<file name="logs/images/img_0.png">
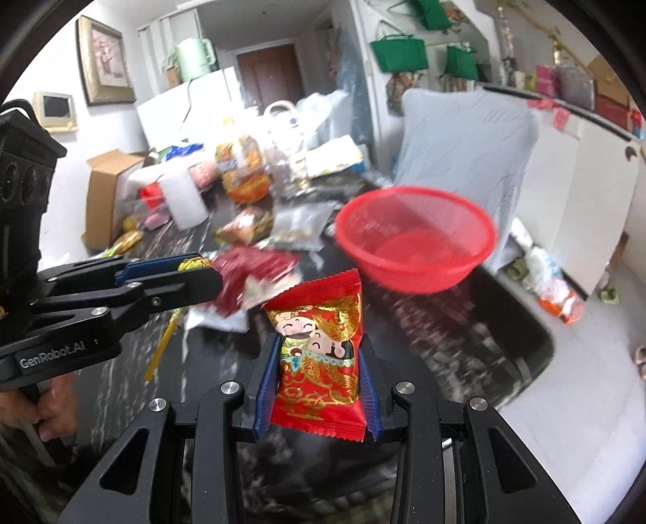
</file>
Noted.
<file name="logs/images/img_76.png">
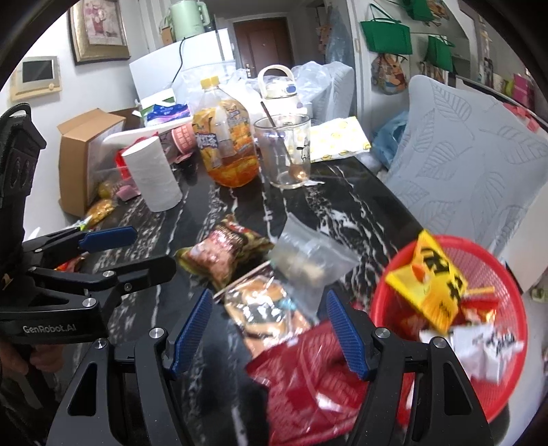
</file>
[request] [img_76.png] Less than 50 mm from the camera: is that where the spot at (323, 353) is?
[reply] no
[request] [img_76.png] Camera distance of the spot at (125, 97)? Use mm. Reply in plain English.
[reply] Depth: 705 mm.
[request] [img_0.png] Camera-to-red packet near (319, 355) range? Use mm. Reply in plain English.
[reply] I'd say 100 mm.
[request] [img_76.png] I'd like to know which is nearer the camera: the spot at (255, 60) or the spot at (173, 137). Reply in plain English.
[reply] I'd say the spot at (173, 137).
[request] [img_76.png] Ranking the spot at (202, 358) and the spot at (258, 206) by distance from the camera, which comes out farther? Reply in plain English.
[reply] I'd go with the spot at (258, 206).
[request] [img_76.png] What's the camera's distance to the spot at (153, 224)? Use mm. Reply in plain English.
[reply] I'd say 332 mm.
